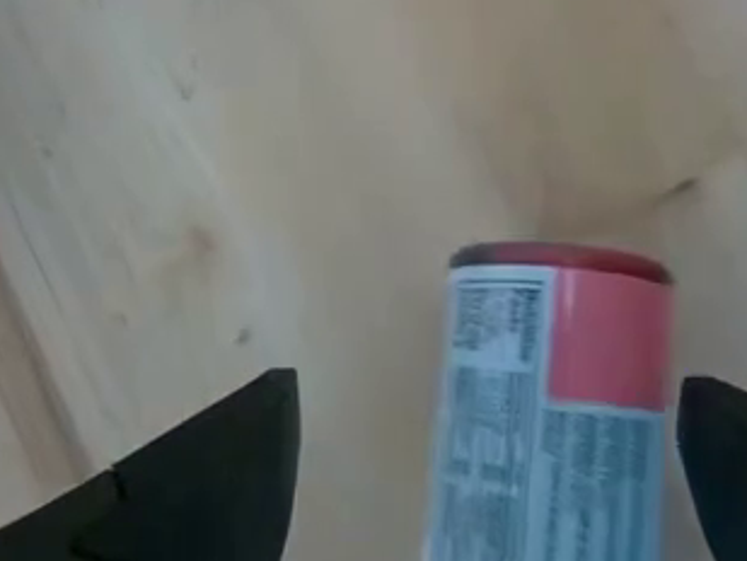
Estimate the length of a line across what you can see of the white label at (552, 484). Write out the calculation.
Actual size ≈ 3.2 cm
Edges: (432, 478), (659, 491)
Apparent size = √((659 − 432)² + (491 − 478)²) = 227 px
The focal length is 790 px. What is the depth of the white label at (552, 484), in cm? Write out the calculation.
Depth = focal length × actual size / apparent size = 790 × 3.2 / 227 = 11.1 cm
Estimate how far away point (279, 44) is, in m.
0.150
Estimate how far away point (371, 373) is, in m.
0.139
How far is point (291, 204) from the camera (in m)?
0.145
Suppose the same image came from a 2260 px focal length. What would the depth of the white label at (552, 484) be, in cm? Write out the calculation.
Depth = focal length × actual size / apparent size = 2260 × 3.2 / 227 = 31.9 cm
